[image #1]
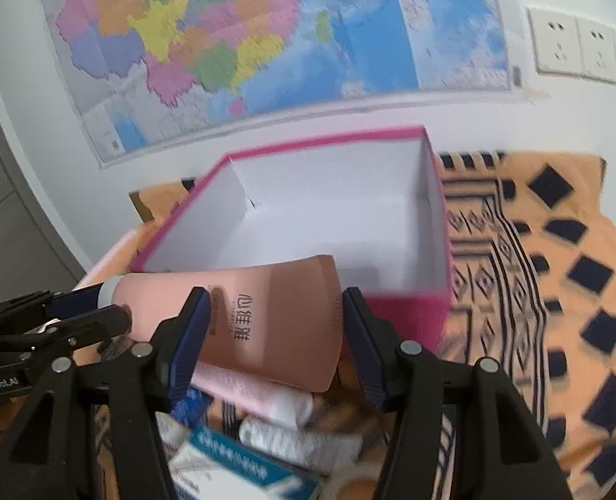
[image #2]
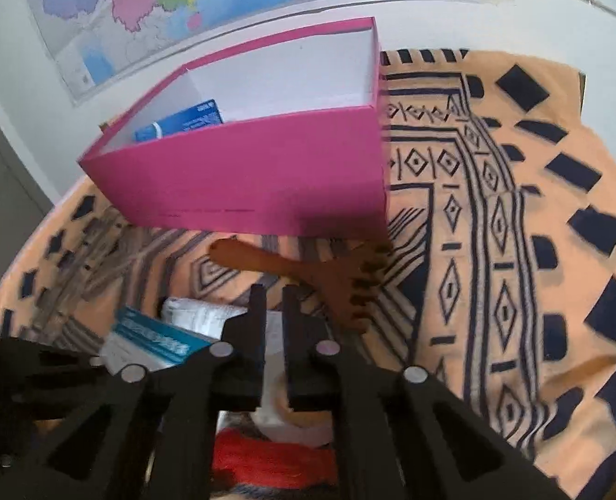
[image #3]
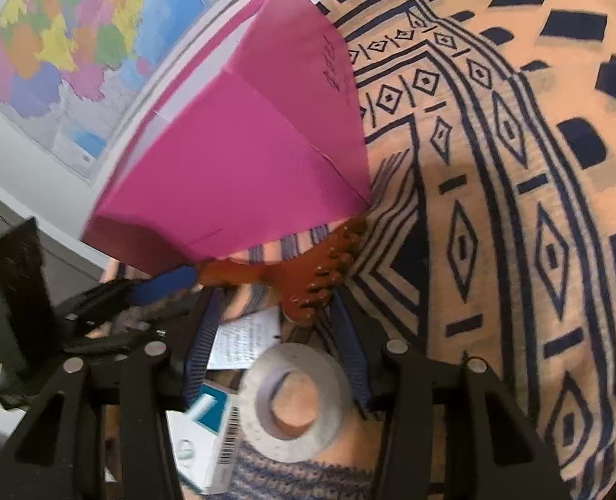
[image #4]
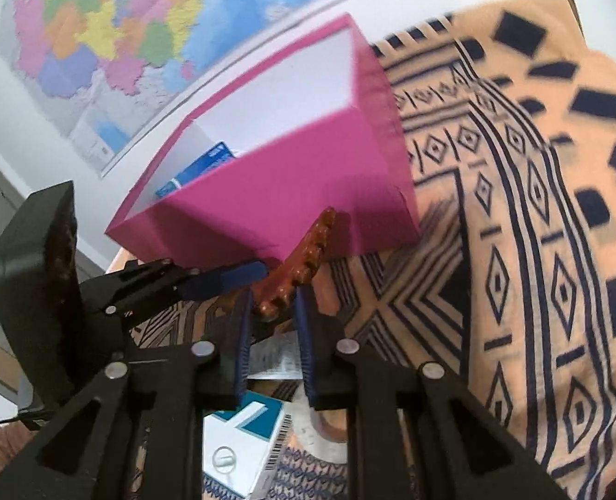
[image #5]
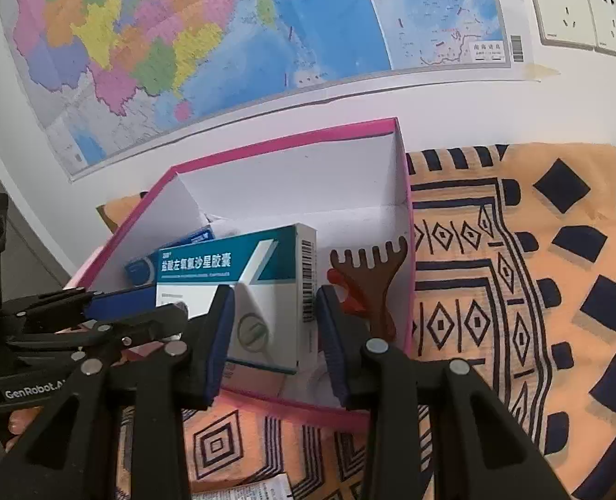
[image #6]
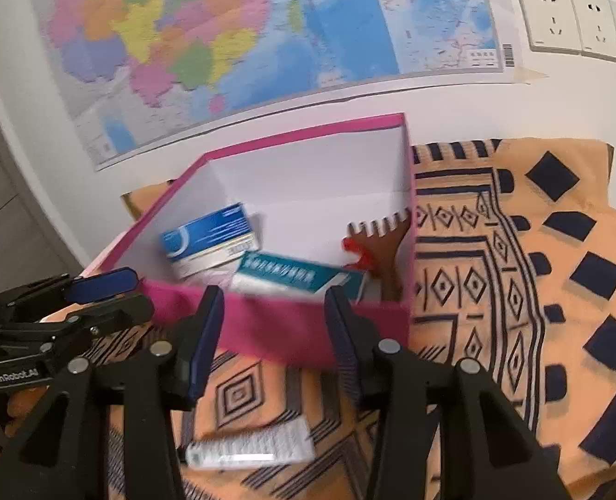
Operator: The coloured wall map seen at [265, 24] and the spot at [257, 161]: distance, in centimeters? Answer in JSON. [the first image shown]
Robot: {"result_cm": 20.5}
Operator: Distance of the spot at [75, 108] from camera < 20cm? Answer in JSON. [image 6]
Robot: {"result": false}
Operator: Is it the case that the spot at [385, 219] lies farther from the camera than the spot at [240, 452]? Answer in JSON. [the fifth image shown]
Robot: {"result": true}
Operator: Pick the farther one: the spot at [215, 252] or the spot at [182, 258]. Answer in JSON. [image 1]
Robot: {"result": "spot at [215, 252]"}
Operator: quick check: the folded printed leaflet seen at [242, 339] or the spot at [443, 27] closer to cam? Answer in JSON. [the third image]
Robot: {"result": "folded printed leaflet seen at [242, 339]"}
